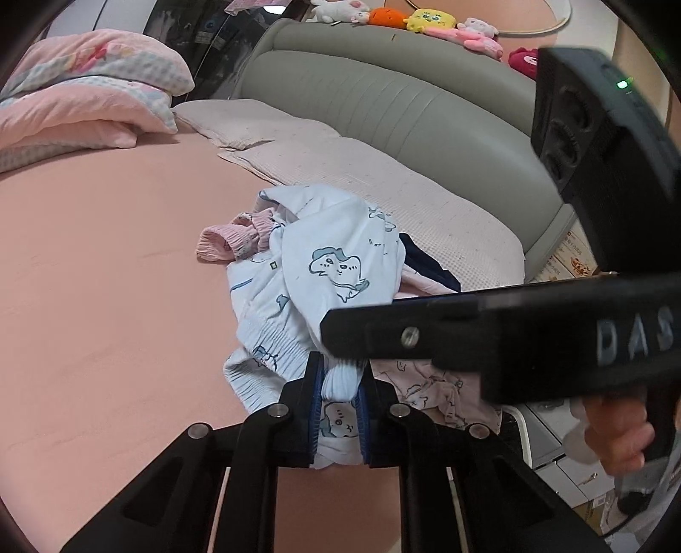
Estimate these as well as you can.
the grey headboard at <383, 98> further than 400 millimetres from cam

Yes.

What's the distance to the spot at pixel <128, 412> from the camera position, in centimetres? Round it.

13 centimetres.

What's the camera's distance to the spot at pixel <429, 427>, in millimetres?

77 millimetres.

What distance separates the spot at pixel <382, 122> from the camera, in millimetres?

710 millimetres.

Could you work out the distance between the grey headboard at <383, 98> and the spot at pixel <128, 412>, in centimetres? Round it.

95 centimetres.

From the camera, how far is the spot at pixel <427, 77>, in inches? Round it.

25 inches.

